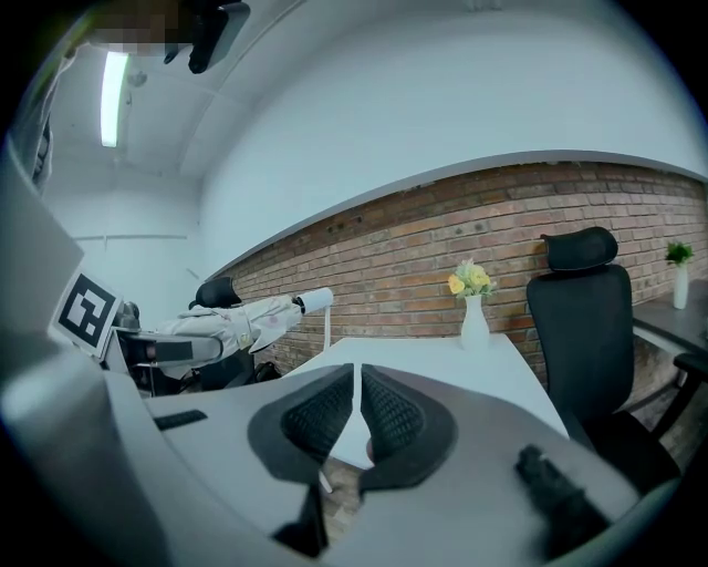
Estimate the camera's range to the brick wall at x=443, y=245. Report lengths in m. Around 0.670 m.
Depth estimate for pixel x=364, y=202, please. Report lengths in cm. That's 76.2 cm.
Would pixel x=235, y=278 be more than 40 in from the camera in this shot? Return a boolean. true
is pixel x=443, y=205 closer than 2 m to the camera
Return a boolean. true
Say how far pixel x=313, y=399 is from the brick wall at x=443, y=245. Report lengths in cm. ~75.1 cm
